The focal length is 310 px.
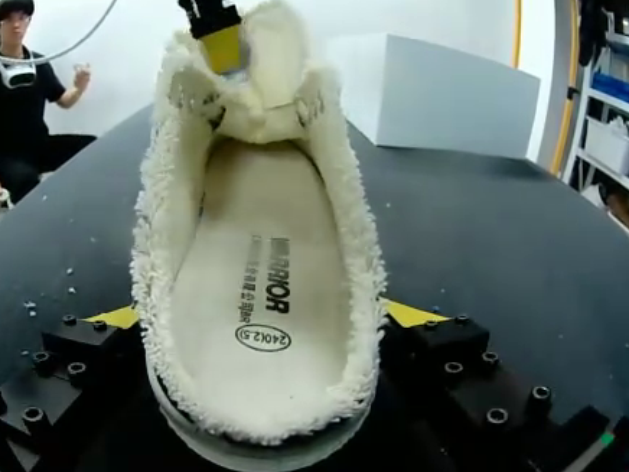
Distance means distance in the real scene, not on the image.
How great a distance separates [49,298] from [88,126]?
159.9 centimetres

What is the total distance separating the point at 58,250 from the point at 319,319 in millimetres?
164

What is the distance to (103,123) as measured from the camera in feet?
3.935

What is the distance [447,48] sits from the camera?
0.307 meters

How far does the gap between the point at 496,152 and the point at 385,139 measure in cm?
20.0

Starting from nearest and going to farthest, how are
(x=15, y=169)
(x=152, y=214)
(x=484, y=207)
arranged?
(x=152, y=214)
(x=484, y=207)
(x=15, y=169)

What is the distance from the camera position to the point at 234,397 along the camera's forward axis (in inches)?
2.70

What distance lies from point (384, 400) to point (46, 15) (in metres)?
1.887

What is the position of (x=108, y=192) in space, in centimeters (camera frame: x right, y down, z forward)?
(-16.7, -3.2, 20.7)

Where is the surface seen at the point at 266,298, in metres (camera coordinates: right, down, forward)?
(-0.017, 0.023, 0.110)

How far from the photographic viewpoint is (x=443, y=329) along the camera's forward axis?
3.15 inches

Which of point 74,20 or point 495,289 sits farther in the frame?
point 74,20

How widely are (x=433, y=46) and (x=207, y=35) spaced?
28.5 centimetres

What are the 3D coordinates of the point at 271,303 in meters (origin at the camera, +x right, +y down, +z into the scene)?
(-0.015, 0.025, 0.108)

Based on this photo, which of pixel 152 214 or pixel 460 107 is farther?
pixel 460 107

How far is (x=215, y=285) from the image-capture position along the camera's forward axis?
4.27 inches

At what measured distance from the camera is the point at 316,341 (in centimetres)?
9.3

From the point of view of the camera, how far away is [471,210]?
243 mm

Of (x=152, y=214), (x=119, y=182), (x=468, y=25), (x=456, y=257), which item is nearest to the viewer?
(x=152, y=214)

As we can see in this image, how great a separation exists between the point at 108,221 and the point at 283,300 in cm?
14.8

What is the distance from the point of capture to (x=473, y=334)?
0.244 ft

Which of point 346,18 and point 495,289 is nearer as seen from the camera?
point 495,289

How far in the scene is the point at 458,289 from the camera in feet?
0.520
